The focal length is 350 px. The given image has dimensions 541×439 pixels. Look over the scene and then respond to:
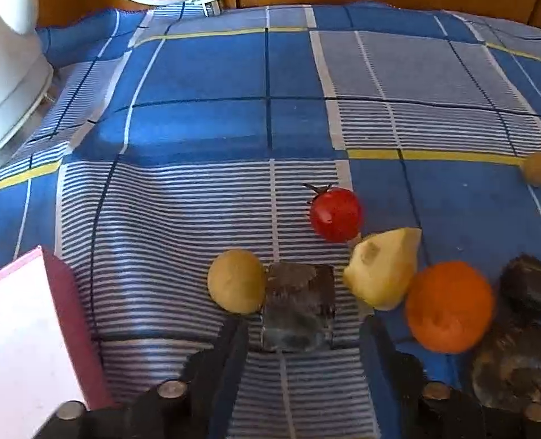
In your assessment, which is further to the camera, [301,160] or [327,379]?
[301,160]

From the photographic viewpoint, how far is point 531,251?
164 mm

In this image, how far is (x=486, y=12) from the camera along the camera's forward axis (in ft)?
1.064

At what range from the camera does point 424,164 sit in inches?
7.72

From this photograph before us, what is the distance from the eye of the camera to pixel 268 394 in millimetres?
130

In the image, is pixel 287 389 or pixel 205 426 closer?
pixel 205 426

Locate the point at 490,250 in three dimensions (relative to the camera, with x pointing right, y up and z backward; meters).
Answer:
(0.122, -0.017, -0.166)

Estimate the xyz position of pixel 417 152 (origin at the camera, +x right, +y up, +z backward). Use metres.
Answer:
(0.091, 0.042, -0.201)

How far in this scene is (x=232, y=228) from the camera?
0.178 m

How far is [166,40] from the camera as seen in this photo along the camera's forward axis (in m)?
0.277

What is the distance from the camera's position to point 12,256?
0.578 ft

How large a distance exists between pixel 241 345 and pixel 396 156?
0.151m

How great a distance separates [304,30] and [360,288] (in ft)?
0.808

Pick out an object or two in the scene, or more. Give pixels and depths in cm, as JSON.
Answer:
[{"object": "pale yellow wedge", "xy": [385, 270], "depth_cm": 12.4}, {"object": "blue checked cloth", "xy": [419, 108], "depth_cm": 22.1}, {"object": "dark square chunk", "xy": [299, 307], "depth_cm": 12.3}, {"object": "cherry tomato", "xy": [334, 214], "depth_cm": 16.0}, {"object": "small yellowish round fruit", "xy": [237, 281], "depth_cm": 14.3}]

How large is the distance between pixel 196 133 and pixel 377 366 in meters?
0.172

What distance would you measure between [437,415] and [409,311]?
0.246 ft

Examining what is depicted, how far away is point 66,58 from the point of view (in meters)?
0.295

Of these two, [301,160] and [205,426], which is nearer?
[205,426]
